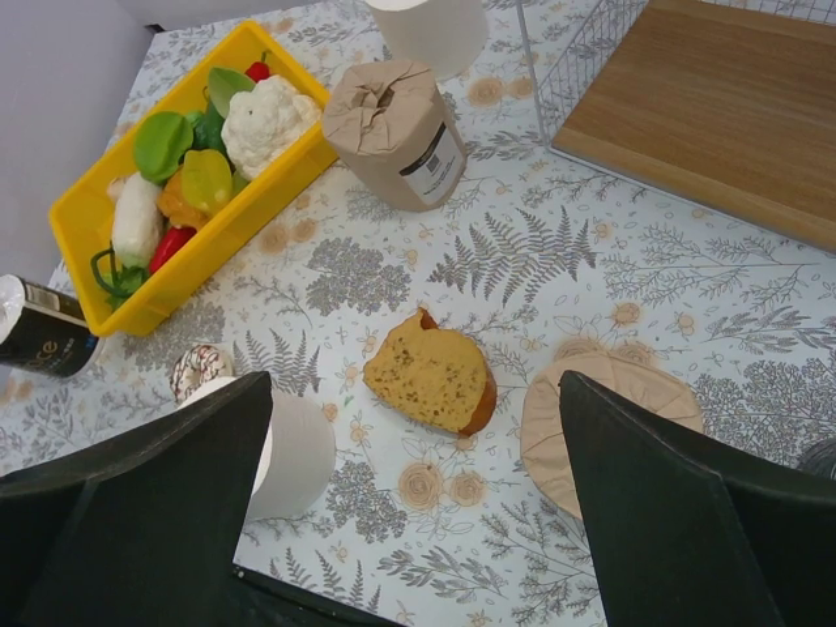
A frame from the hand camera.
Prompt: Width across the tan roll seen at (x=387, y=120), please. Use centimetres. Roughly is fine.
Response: 10 cm.

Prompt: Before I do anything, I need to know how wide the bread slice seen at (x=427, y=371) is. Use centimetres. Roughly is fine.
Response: 11 cm.

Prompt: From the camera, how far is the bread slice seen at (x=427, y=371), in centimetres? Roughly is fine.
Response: 45 cm.

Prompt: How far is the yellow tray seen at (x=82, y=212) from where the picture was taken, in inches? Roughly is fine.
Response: 27 in.

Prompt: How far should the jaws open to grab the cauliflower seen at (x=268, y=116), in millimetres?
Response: 105 mm.

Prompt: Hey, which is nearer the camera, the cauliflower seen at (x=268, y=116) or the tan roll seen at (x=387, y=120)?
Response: The tan roll.

